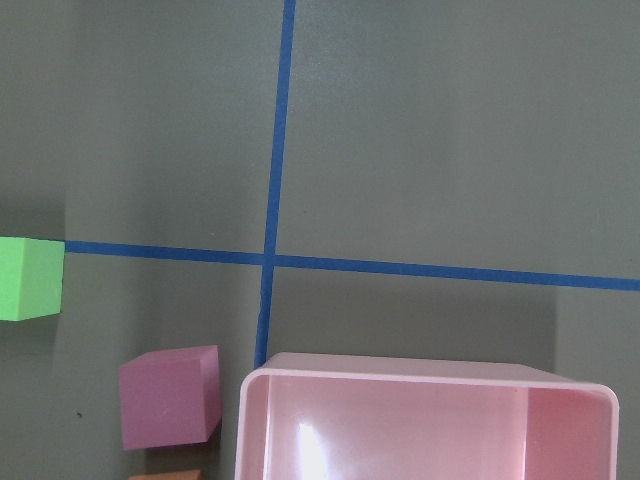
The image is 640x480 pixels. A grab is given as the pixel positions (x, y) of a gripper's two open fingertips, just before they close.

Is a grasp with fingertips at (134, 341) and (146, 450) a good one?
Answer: Yes

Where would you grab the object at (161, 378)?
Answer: [[173, 335], [175, 448]]

